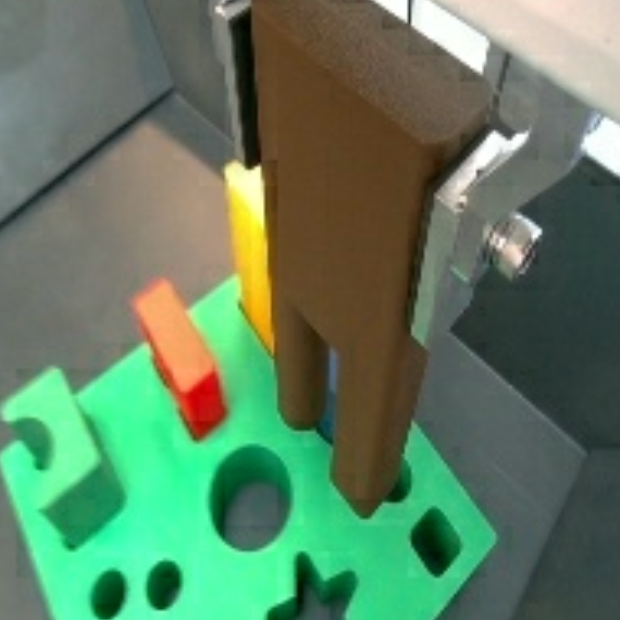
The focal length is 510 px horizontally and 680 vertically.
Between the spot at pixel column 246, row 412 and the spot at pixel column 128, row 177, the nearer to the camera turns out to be the spot at pixel column 246, row 412.
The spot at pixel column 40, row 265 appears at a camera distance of 46.4 cm.
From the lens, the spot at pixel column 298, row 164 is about 13.9 cm away.
